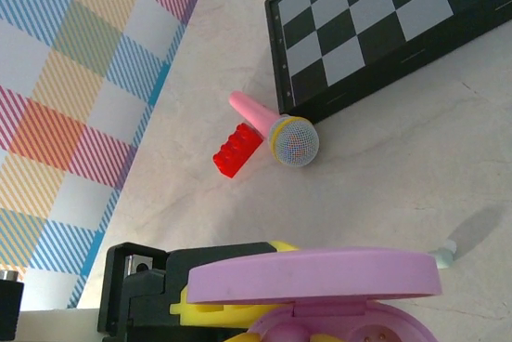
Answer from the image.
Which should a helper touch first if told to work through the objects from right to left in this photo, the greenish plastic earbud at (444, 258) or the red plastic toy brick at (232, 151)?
the greenish plastic earbud

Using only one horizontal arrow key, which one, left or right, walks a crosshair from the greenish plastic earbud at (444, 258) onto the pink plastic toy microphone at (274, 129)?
left

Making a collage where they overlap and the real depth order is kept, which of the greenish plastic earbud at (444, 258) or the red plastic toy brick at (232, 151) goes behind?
the red plastic toy brick

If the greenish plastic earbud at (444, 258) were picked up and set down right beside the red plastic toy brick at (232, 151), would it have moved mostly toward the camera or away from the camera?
away from the camera

